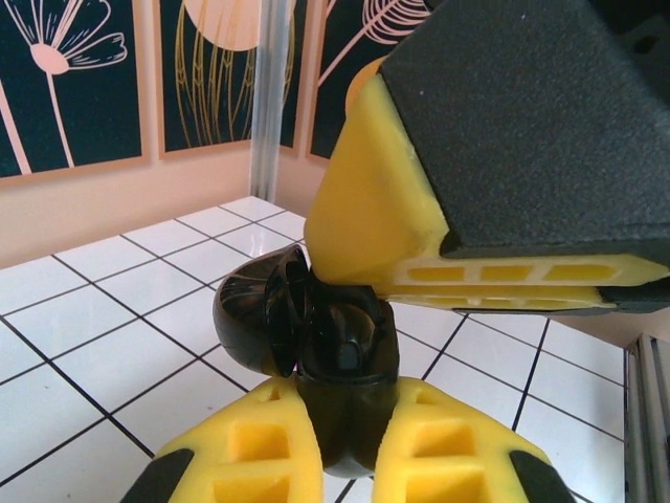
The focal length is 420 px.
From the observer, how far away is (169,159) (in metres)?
0.69

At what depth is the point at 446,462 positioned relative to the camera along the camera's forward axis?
60 mm

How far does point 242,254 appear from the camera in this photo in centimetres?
64.4

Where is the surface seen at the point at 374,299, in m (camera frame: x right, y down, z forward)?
(0.009, 0.010, 0.088)

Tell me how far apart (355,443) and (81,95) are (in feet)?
2.03

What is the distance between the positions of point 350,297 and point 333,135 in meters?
0.74

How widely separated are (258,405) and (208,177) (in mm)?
759

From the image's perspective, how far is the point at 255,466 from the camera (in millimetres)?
61

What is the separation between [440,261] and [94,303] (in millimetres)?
520

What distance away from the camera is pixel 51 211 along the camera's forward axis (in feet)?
1.83

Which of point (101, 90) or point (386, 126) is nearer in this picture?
point (386, 126)

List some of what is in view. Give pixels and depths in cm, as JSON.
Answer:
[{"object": "lid", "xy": [243, 315], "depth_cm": 7.9}, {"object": "black charging case", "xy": [345, 351], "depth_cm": 7.7}]

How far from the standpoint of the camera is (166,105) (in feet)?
2.14

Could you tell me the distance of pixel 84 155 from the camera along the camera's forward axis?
0.57m

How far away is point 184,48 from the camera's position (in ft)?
2.11

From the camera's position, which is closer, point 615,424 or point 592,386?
point 615,424

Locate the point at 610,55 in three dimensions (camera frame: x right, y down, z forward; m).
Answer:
(0.039, -0.028, 0.057)
